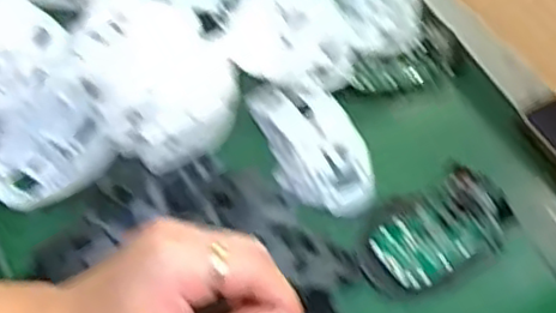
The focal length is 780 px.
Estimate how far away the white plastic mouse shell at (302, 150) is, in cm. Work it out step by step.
Edge pixels: (292, 89), (342, 217)
Physical span: about 9.8 cm
Span in the image = sqrt((342 - 292)^2 + (217 - 89)^2) = 137 px
Distance = focal length * physical span / span in the image = 780 * 9.8 / 137 = 55.8 cm
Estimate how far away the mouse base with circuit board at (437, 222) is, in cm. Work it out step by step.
Edge pixels: (365, 277), (502, 192)
Physical span: about 11.0 cm
Span in the image = sqrt((502 - 365)^2 + (277 - 192)^2) = 161 px
Distance = focal length * physical span / span in the image = 780 * 11.0 / 161 = 53.3 cm
